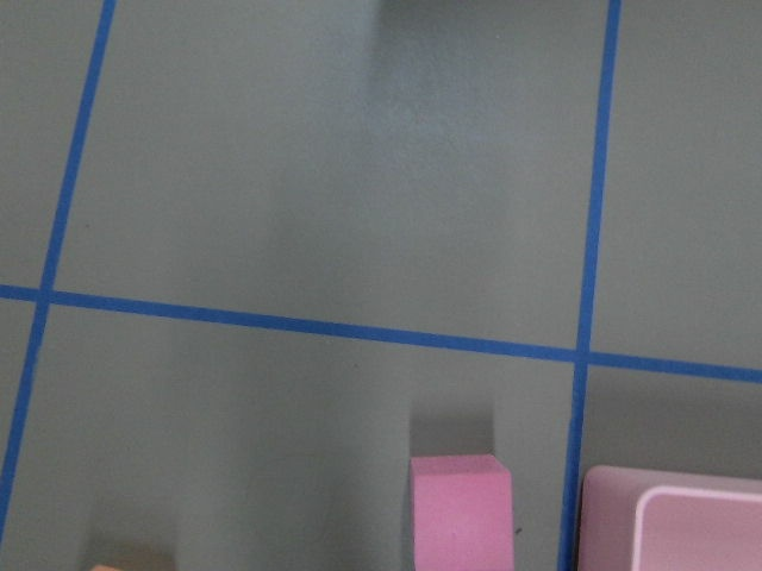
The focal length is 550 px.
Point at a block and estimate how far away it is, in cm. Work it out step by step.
Pixel: (461, 496)
Endpoints: (412, 514), (511, 512)
Size in the image = √((511 - 412)² + (514 - 512)²) = 99 px
Real size ≈ 6.1 cm
Distance = focal length × real size / size in the image = 550 × 6.1 / 99 = 33.9 cm
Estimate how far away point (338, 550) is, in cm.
39.3
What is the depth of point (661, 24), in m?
0.440
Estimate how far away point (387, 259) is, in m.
0.417
